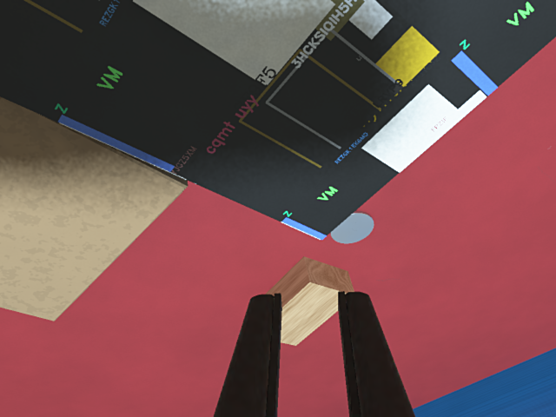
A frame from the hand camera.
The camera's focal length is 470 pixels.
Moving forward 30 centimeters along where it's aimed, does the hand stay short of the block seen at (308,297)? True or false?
False
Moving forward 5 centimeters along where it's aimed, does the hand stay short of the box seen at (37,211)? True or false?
True
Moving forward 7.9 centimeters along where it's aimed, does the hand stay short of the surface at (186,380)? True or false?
True
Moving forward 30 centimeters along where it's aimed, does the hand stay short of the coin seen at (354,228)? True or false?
False
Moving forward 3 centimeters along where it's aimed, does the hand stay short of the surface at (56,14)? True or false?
True
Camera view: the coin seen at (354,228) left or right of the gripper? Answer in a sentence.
For alignment with the coin seen at (354,228), the direction of travel is right.
